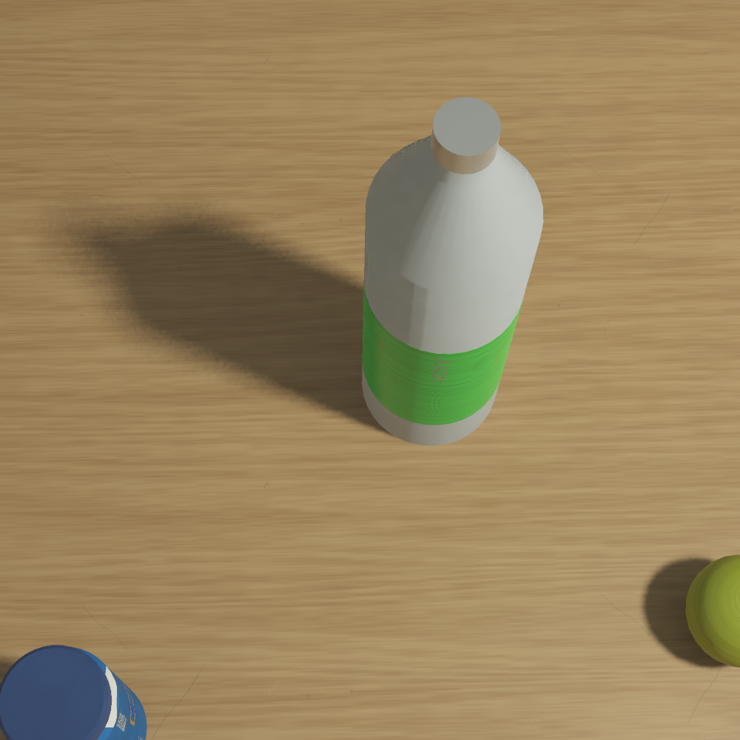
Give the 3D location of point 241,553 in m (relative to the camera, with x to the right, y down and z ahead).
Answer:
(-0.080, 0.114, 0.840)

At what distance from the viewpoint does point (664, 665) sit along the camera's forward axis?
32.19 inches

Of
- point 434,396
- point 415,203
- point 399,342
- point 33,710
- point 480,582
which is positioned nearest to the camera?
point 415,203

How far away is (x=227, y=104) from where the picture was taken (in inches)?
37.77

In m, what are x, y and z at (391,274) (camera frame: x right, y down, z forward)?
(0.011, -0.047, 0.662)

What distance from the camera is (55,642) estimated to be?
818mm

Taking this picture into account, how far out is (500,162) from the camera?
2.039 feet

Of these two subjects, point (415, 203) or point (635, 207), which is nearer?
point (415, 203)

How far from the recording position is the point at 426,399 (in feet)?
2.59

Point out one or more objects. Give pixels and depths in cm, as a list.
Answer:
- bottle [445, 274]: 64.5 cm

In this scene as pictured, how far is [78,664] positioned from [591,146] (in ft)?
1.66

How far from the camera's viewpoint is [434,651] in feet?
2.69

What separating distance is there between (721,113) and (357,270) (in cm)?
28.7

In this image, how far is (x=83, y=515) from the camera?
0.85m

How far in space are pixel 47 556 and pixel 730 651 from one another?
1.357 feet

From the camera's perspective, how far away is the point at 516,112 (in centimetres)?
96.0

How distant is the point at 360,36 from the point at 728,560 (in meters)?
0.46

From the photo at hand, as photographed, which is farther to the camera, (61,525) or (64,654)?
(61,525)
